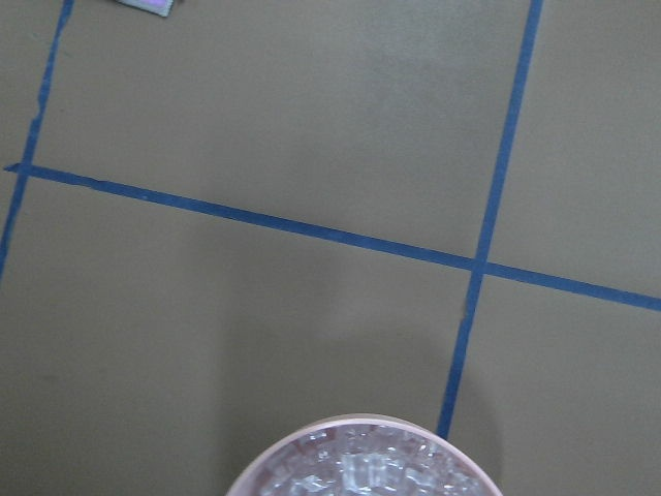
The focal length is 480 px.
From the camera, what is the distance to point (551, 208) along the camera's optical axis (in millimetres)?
392

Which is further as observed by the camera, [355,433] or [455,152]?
[455,152]

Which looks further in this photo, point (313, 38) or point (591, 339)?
point (313, 38)

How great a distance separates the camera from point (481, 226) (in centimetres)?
39.5

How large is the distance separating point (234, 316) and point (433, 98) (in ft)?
0.816

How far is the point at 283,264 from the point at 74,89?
0.243 m

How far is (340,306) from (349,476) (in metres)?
0.130

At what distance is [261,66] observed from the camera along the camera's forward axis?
0.413 meters

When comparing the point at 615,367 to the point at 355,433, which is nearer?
the point at 355,433

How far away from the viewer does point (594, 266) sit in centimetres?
38.7

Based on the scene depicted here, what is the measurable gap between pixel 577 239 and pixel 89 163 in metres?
0.420

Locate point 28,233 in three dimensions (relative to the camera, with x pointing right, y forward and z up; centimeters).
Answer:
(-26.7, 42.0, 1.2)

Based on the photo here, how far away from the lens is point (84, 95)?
42.2 cm

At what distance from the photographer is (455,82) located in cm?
40.2

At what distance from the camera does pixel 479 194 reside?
0.396 meters

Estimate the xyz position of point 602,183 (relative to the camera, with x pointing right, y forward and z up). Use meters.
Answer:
(0.221, 0.390, 0.052)

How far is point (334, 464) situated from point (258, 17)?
37.1 centimetres

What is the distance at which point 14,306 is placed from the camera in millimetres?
417

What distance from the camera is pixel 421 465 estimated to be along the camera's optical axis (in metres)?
0.340

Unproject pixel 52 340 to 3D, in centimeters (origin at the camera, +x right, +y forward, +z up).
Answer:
(-24.3, 41.4, -8.2)

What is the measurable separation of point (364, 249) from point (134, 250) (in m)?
0.198
